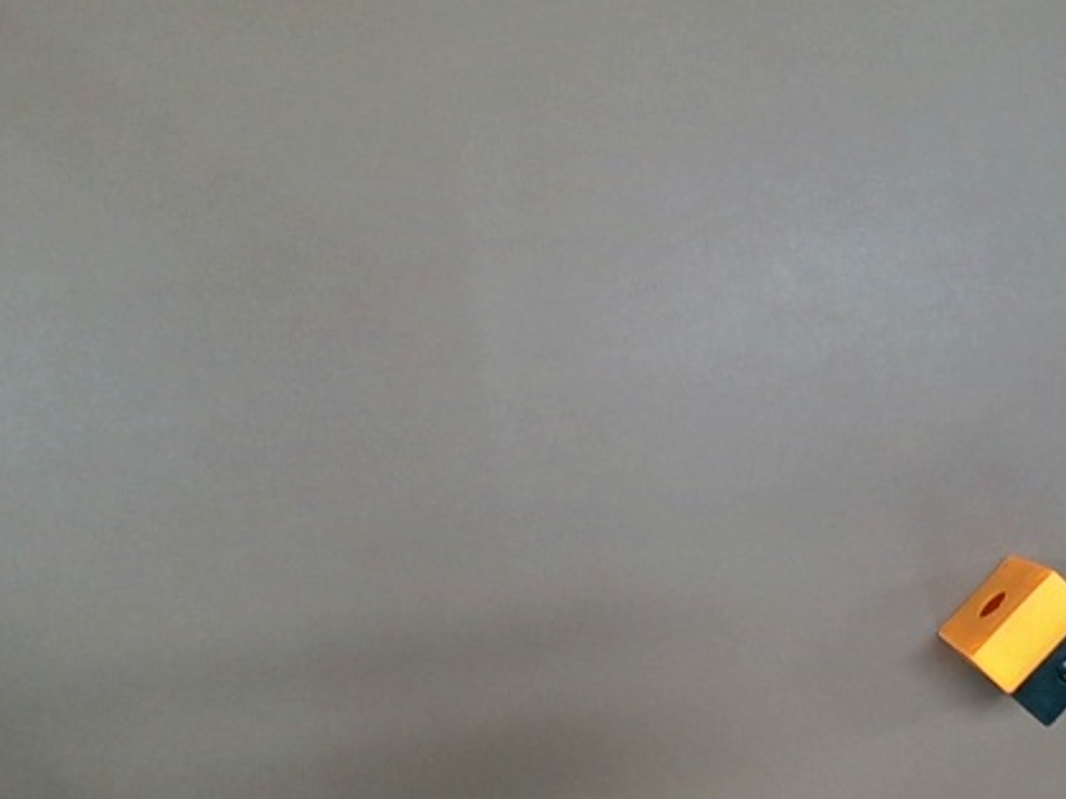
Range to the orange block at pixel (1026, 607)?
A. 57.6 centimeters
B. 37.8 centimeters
A
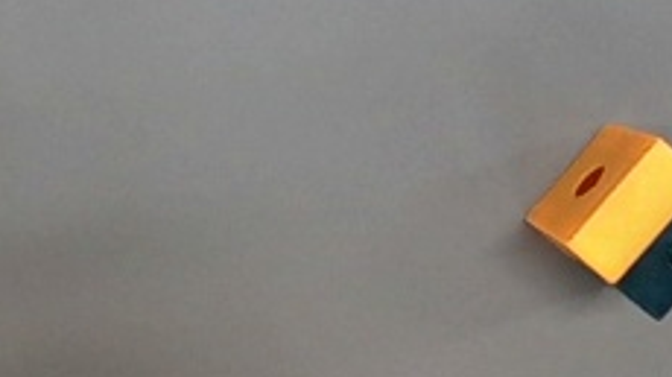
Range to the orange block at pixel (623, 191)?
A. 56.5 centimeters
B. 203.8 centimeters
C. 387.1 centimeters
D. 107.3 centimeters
A
